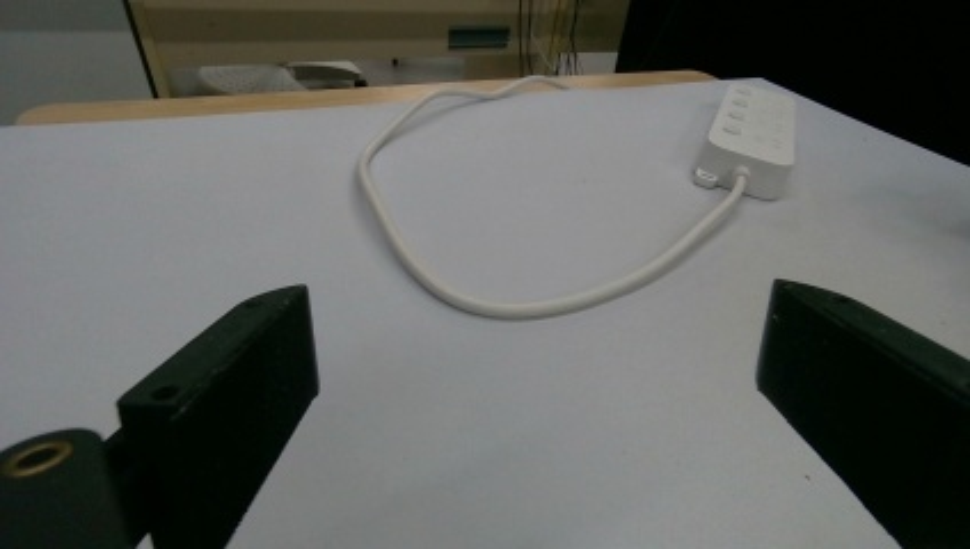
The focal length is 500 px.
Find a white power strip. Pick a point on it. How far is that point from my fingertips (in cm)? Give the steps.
Where the fingertips would meet: pixel (527, 307), depth ≈ 11.4 cm
White power strip: pixel (751, 138), depth ≈ 40.6 cm
Ahead = object depth − fingertip depth = 40.6 − 11.4 = 29.2 cm
Right of the fingertips ≈ 20.9 cm
Down from the fingertips ≈ -12.0 cm
Distance = √(ahead² + right² + down²) = √(29.2² + 20.9² + (-12.0)²) = 37.9 cm
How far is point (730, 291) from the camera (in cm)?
29.6
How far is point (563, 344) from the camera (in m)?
0.25
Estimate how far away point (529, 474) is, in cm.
19.1
